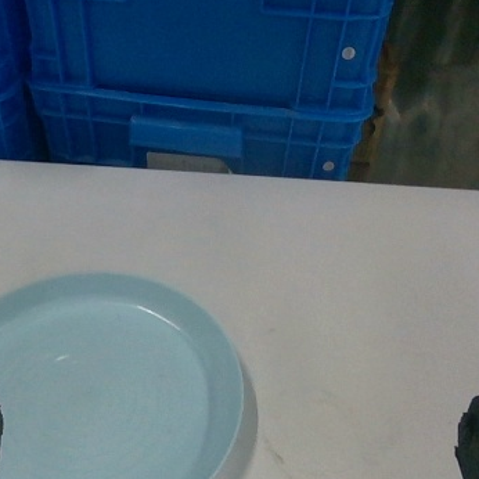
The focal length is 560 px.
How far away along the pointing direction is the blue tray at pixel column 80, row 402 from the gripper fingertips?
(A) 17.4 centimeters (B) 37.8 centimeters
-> (A)
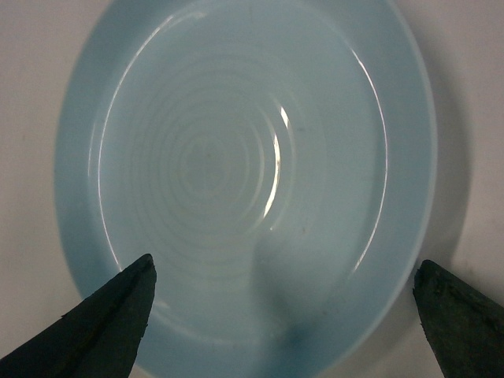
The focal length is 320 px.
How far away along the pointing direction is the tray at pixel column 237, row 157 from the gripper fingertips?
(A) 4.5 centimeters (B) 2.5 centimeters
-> (A)
